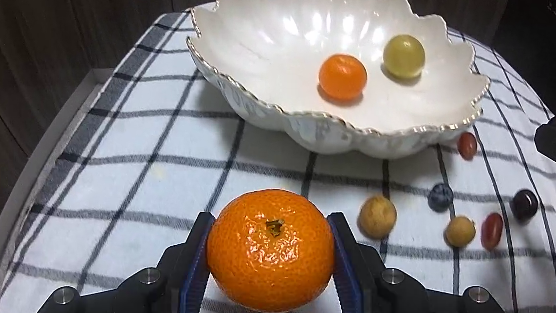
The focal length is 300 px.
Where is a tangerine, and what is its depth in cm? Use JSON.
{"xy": [342, 74], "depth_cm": 24.9}
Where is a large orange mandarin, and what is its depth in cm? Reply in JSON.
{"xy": [269, 246], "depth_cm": 8.6}
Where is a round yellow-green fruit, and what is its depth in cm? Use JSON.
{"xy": [404, 52], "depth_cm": 27.5}
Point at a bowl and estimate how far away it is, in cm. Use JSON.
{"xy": [261, 46], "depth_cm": 31.9}
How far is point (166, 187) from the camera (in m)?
0.206
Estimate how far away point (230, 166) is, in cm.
22.3
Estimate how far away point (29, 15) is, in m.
0.582
